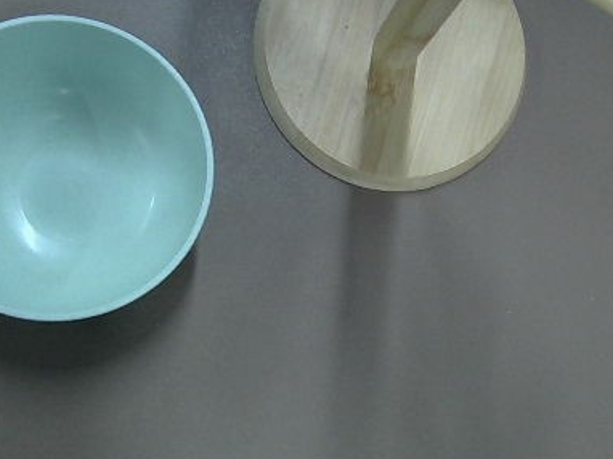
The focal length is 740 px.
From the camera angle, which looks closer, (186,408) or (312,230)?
(186,408)

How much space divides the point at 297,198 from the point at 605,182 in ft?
0.573

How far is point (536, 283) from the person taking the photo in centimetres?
40.5

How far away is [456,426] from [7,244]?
244 millimetres

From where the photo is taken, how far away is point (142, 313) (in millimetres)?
369

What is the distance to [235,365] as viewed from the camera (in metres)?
0.372

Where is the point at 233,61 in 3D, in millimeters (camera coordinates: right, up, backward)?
(-39, 89, -399)

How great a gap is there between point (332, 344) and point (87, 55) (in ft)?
0.606

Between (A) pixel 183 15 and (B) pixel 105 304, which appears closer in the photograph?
(B) pixel 105 304

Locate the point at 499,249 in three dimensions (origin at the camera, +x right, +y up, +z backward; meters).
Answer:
(0.105, -0.011, -0.405)

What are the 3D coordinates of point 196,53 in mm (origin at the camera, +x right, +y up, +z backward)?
(-58, 92, -396)

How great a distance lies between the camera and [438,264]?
39.8 centimetres

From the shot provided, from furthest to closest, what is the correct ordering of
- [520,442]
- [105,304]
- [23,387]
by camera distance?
[520,442] > [23,387] > [105,304]

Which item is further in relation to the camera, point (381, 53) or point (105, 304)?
point (381, 53)

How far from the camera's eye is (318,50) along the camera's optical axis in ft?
1.299

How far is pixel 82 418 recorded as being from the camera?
0.356 metres

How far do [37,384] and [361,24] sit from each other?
0.249 meters

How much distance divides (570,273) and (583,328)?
30 millimetres

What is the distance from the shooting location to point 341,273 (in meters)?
0.389

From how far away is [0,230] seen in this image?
35.2 centimetres

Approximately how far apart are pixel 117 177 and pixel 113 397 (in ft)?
0.358

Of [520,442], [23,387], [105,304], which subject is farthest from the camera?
[520,442]

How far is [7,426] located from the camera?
1.146 ft
